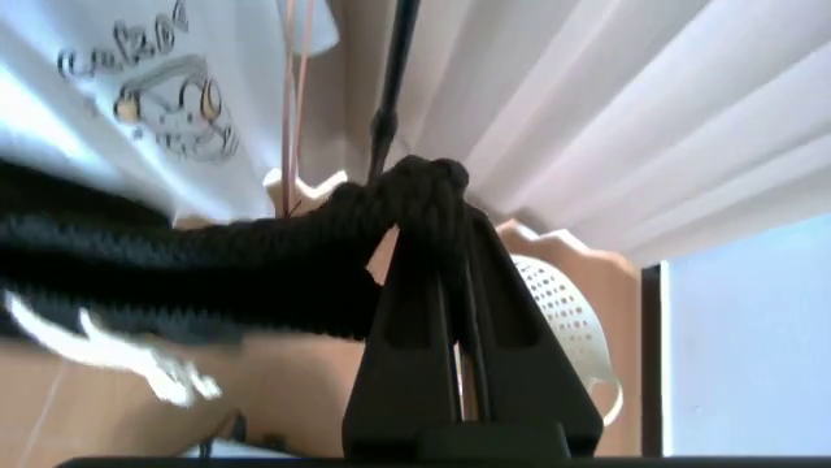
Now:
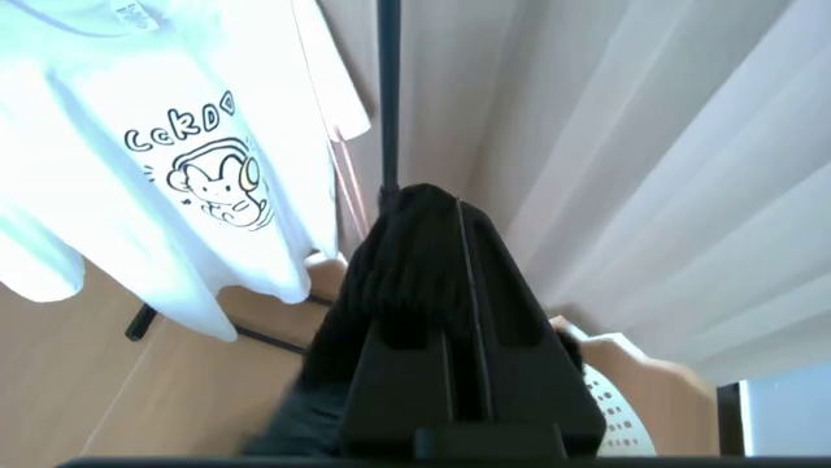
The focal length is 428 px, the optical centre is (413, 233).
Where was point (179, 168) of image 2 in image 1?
[129, 96]
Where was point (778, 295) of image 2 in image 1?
[708, 190]
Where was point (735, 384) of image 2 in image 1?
[657, 265]
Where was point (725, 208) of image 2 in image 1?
[681, 116]
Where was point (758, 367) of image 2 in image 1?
[679, 250]
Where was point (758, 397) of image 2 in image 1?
[676, 275]
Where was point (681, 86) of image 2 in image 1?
out of view
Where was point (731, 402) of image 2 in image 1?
[653, 279]
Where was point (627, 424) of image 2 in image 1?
[579, 310]
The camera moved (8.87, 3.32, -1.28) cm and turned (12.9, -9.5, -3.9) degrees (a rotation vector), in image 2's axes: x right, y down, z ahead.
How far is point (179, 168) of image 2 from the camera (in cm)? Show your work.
Match in image 1: (129, 96)
Lens distortion: small
Corrected for the turn = (129, 96) rotated by (-12.9, 9.5, 3.9) degrees = (237, 190)
Shift in x = 237 - 179 = 58 px
Pixels from centre = 237 - 413 = -176 px
Depth = (focal length * move right - pixels from centre * move ahead) / shift = (428 * 8.87 - (-176) * (-1.28)) / 58 = (3796.36 - 225.28) / 58 = 3571.08 / 58 = 61.6 cm
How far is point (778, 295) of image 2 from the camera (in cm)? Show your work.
Match in image 1: (708, 190)
Lens distortion: small
Corrected for the turn = (708, 190) rotated by (-12.9, 9.5, 3.9) degrees = (830, 314)
Shift in x = 830 - 778 = 52 px
Pixels from centre = 830 - 413 = 417 px
Depth = (focal length * move right - pixels from centre * move ahead) / shift = (428 * 8.87 - 417 * (-1.28)) / 52 = (3796.36 - (-533.76)) / 52 = 4330.12 / 52 = 83.3 cm
